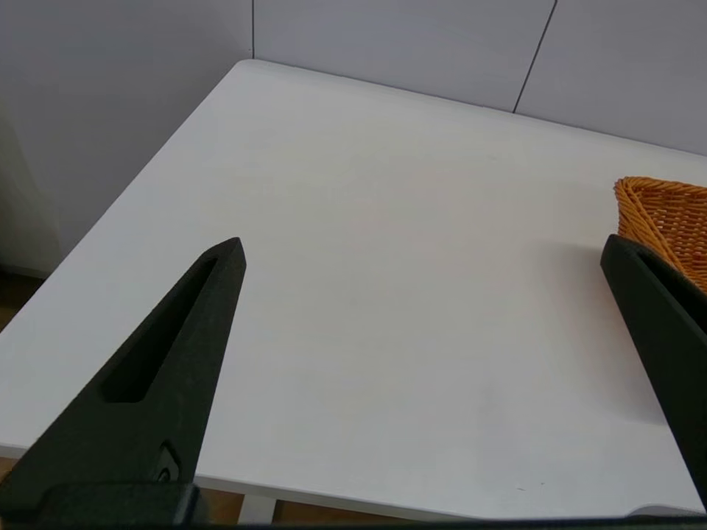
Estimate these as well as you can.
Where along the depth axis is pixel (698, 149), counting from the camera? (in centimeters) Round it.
70

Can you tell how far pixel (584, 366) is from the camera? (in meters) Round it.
0.37

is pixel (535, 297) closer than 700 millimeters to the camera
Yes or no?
Yes.

